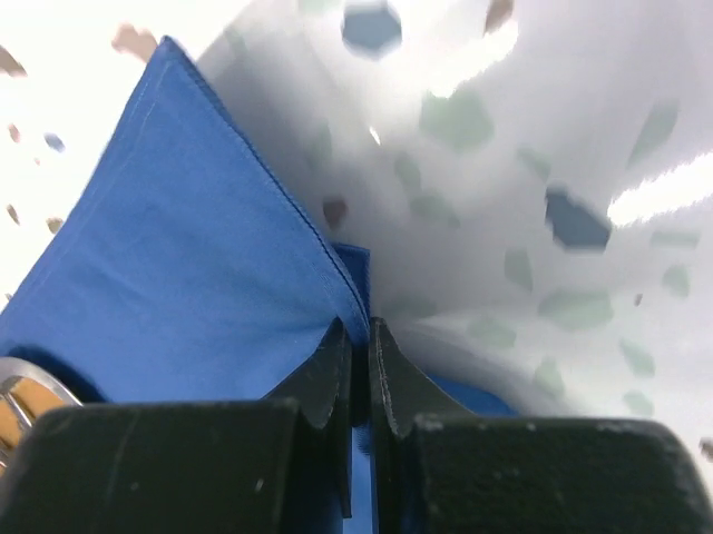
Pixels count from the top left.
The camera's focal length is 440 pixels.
<question>What's the range from the camera to point <81, 179> in cm? Answer in JSON.</question>
<answer>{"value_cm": 17}</answer>
<question>Between point <475, 135> and point <514, 334>, what's the distance in cm? Answer in JSON.</question>
<answer>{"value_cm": 6}</answer>
<question>I want to know how far point <312, 240> is from the camera. Answer in cm. Answer in JSON.</question>
<answer>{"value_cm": 13}</answer>
<question>How far does the camera sit from point <475, 135> in cm? Answer in JSON.</question>
<answer>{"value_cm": 11}</answer>
<question>From the camera, how far is point <11, 197> in cm? Answer in JSON.</question>
<answer>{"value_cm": 19}</answer>
<question>Point <514, 334> is how far from the camera in cm? Answer in JSON.</question>
<answer>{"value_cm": 14}</answer>
